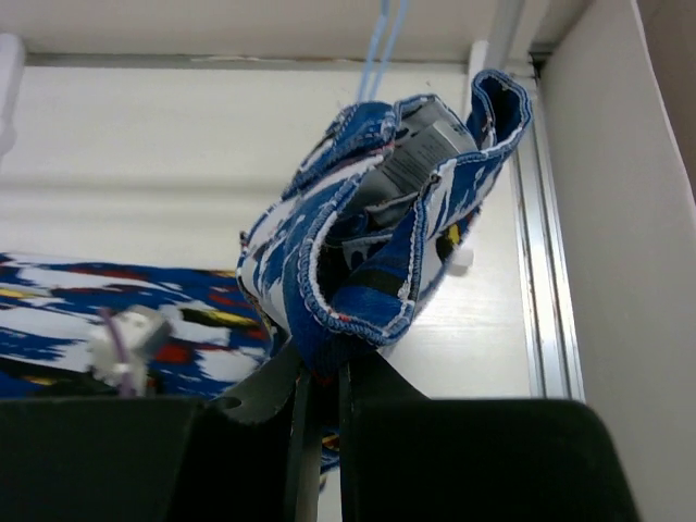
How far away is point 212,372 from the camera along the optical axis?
0.49 m

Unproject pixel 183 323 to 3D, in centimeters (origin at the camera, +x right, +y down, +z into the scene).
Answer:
(-19.8, 7.0, 50.8)

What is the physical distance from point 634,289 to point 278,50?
602mm

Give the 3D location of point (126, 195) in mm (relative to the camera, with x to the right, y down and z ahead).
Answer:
(-312, -96, 596)

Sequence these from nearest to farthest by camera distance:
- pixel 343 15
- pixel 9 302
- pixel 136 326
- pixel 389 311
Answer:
pixel 389 311 < pixel 136 326 < pixel 9 302 < pixel 343 15

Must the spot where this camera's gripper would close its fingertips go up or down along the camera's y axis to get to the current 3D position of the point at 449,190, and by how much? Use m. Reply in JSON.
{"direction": "up", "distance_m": 0.040}

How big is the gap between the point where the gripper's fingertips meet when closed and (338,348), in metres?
0.05

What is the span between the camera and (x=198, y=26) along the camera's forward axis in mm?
647

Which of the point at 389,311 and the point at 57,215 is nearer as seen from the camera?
the point at 389,311

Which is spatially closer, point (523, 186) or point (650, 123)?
point (650, 123)

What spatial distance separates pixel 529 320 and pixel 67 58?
2.645ft

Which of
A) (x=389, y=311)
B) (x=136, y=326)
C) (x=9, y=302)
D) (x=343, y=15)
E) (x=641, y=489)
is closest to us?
(x=389, y=311)

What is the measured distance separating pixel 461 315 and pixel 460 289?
33mm

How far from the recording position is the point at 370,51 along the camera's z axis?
66.1 centimetres

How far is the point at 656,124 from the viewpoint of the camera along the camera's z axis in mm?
458

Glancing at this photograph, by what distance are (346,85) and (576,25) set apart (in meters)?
0.34

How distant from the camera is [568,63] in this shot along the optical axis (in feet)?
2.04

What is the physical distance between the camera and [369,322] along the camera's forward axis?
0.10 meters

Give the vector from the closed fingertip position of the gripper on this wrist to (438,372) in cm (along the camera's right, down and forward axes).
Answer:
(11.0, 10.8, 35.6)

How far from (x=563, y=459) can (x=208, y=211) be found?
599 mm

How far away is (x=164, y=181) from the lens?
0.60m

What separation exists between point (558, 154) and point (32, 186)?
75.7cm

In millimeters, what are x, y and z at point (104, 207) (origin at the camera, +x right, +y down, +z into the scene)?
(-339, -79, 590)

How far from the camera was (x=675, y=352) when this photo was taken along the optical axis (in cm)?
41.1

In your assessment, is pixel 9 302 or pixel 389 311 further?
pixel 9 302

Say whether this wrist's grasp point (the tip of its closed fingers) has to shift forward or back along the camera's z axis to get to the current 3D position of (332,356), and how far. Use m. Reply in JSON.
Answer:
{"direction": "back", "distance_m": 0.051}

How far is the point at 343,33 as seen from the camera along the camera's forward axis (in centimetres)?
64.7
